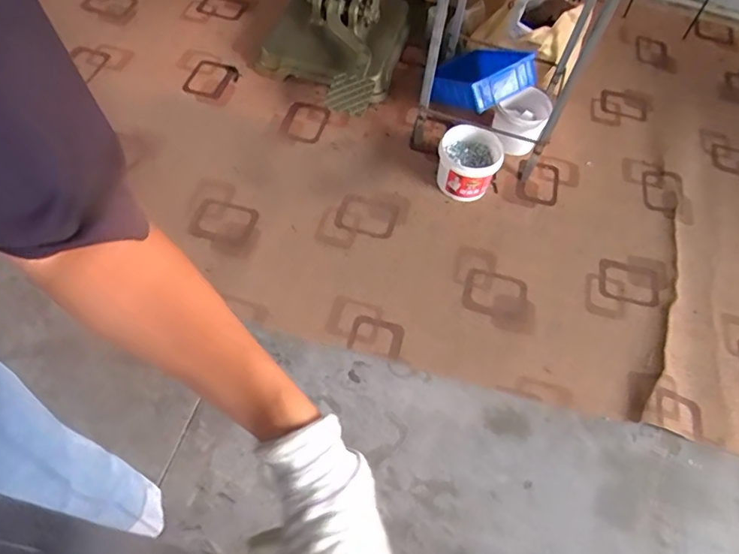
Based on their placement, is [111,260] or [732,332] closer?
[111,260]

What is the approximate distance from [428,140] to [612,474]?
1097mm

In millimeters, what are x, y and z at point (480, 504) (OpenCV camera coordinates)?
(247, 504, 1116)

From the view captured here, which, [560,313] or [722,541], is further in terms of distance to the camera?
[560,313]

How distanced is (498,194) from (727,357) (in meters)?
0.778

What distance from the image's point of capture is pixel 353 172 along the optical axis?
1.597 metres

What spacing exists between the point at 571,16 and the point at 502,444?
1.236 metres

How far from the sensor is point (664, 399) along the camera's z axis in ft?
4.031

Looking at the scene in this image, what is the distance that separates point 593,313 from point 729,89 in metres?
1.136

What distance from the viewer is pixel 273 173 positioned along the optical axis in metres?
1.573

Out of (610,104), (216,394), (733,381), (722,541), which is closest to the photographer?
(216,394)

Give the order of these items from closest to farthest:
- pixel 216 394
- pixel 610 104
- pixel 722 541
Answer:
pixel 216 394 → pixel 722 541 → pixel 610 104

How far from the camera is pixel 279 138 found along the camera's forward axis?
164.4 centimetres

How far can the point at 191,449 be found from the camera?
3.810 ft

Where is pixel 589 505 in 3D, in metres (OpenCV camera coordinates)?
(0.493, 0.511, 1.109)

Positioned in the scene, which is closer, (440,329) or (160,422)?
(160,422)

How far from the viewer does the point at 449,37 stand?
1700mm

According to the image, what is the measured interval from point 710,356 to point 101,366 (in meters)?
1.542

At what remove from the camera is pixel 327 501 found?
0.894 feet

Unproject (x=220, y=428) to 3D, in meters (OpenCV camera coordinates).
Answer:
(-0.340, 0.347, 1.186)

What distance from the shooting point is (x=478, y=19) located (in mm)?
1651

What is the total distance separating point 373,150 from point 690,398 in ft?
3.781

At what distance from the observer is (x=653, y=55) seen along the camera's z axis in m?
1.867
